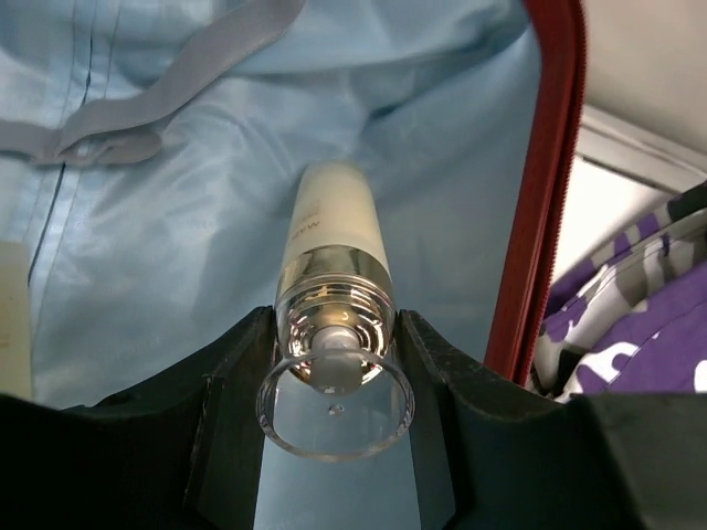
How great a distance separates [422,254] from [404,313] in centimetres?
8.4

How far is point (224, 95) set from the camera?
21.4 centimetres

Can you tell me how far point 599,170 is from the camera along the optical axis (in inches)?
12.52

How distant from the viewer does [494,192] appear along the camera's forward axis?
0.622ft

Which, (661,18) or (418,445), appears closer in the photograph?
(418,445)

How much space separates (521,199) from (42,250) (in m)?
0.229

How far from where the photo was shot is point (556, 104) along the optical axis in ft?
0.557

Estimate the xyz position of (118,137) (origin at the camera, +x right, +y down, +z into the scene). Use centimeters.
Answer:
(-11.8, -6.6, 21.3)

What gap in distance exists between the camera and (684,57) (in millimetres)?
342

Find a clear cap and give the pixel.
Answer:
[336, 417]

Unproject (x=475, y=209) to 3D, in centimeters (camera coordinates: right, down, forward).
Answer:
(5.4, -2.8, 19.8)

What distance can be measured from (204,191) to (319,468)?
0.533 feet

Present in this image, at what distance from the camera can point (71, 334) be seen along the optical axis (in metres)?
0.216

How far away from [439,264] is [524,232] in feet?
0.154

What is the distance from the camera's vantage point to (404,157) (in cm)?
23.4

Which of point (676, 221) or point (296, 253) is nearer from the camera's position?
point (296, 253)

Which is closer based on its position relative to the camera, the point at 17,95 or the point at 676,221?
the point at 17,95

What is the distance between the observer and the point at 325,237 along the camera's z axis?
0.150m
